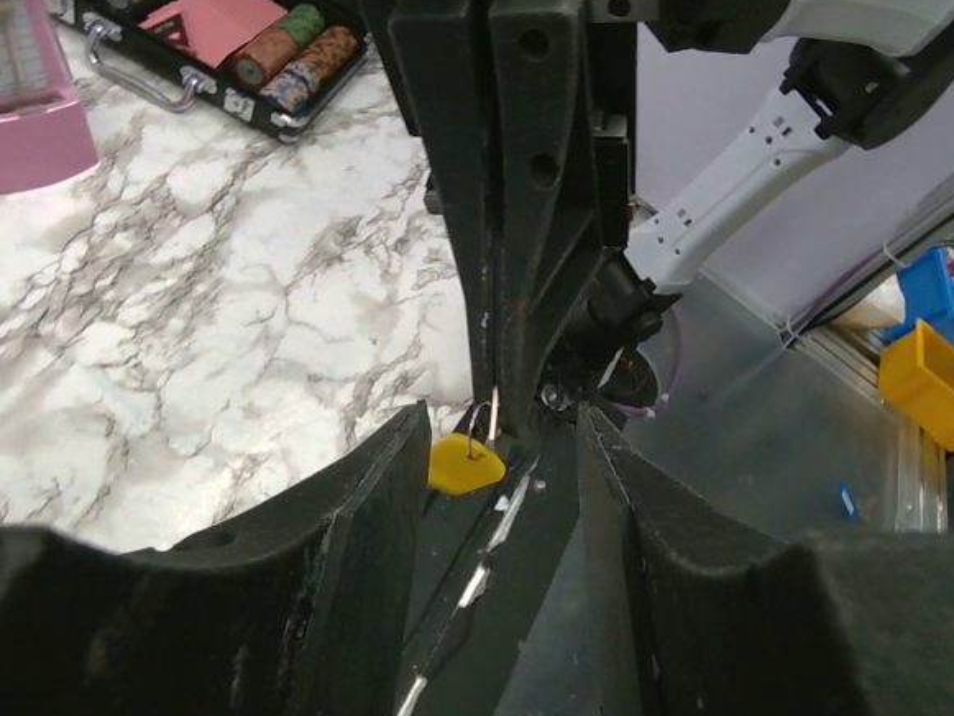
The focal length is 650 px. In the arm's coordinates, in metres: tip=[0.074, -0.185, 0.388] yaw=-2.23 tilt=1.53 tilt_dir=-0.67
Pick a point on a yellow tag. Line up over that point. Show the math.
Yellow tag: at (462, 468)
Spot straight below the gripper: (269, 684)
Offset right in the image ≈ 0.009 m
Offset up in the image ≈ 0.013 m
Image right, in the arm's axes = (cos(yaw), sin(yaw)) = (cos(-2.23), sin(-2.23)) = (-0.612, -0.790)
Image up, in the arm's axes = (-sin(yaw), cos(yaw)) = (0.790, -0.612)
Move = offset right * image right + offset up * image up = 0.009 * (-0.612, -0.790) + 0.013 * (0.790, -0.612) = (0.005, -0.015) m
Target = tip + move = (0.074, -0.185) + (0.005, -0.015) = (0.079, -0.200) m
Distance to move = sqrt(0.005^2 + (-0.015)^2) = 0.016 m
Lined up before moving (within 0.02 m)? 0.016 < 0.02, so yes
